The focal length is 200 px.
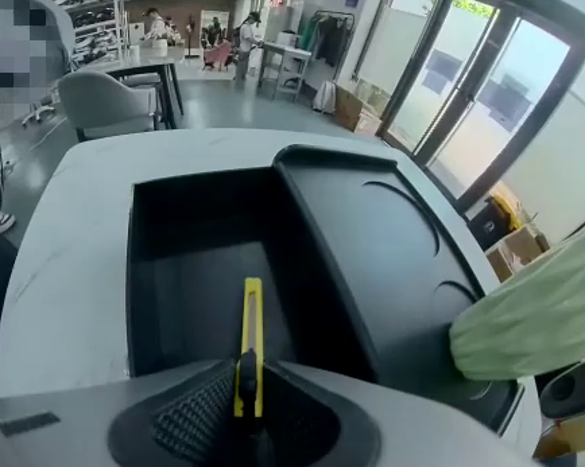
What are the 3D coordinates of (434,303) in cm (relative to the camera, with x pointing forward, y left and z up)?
(12.0, -9.5, -4.2)

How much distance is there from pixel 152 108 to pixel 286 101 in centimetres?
276.0

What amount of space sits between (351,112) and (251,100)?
4.691ft

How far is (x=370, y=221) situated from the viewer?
0.148 metres

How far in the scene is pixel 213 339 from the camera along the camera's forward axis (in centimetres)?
12.4

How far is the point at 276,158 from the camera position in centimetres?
15.9

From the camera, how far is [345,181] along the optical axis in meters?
0.171

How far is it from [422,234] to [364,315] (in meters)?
0.105

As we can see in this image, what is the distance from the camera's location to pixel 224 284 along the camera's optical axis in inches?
5.85

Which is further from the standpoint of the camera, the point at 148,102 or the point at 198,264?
the point at 148,102

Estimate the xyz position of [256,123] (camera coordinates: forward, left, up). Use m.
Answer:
(2.229, 0.371, 1.288)

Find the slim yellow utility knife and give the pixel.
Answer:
[252,327]

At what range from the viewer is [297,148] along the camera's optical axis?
162mm

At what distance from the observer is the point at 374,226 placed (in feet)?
0.477

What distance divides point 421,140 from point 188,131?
3.113m

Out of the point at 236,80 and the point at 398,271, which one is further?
the point at 236,80

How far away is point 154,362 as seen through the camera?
8.6cm

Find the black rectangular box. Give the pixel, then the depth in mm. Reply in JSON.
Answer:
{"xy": [186, 307], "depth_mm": 128}

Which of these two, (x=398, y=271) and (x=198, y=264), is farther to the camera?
(x=198, y=264)
